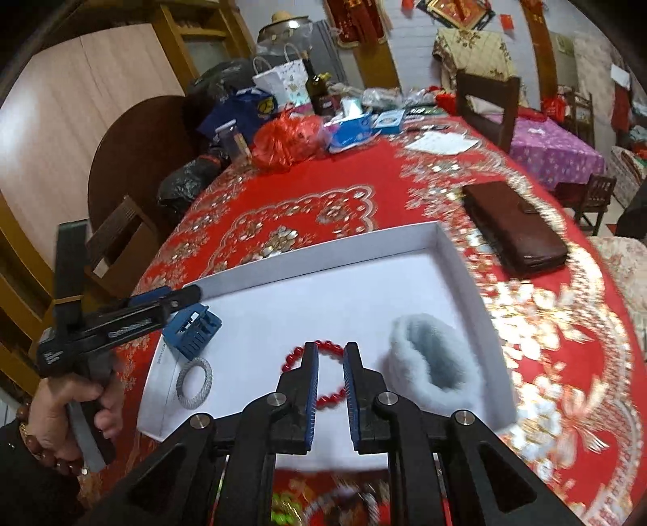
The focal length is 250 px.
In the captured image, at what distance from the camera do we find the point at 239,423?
6.5 cm

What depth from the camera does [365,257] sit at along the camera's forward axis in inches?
10.70

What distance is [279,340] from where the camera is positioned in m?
0.240

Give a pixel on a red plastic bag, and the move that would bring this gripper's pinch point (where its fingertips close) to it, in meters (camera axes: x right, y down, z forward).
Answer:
(287,140), offset (-0.097, -0.412, 0.427)

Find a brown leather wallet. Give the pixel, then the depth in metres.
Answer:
(514,227), 0.215 metres

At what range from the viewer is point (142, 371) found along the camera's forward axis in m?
0.277

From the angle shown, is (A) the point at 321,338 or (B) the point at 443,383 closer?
(B) the point at 443,383

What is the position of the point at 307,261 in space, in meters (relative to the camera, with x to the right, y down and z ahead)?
(-0.020, -0.028, 0.281)

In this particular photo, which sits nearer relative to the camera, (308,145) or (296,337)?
(296,337)

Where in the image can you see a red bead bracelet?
[291,358]

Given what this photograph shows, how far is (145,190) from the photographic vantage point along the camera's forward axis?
2.845 ft

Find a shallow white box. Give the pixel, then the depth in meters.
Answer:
[324,251], 0.271 meters

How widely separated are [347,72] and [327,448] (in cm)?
278.3

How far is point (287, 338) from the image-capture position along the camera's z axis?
240 millimetres

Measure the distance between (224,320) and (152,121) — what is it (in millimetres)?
1310

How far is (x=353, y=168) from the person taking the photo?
0.464 metres

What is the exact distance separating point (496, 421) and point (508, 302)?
0.363ft

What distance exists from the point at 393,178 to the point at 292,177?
0.246m

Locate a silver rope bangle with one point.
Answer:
(195,382)

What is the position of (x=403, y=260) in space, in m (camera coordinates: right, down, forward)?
(0.084, -0.028, 0.258)

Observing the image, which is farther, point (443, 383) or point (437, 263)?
point (437, 263)

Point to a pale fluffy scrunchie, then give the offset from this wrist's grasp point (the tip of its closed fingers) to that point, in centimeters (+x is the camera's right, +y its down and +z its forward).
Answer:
[433, 368], offset (6.6, 1.5, 1.1)

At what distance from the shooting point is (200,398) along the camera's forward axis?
21.6 cm
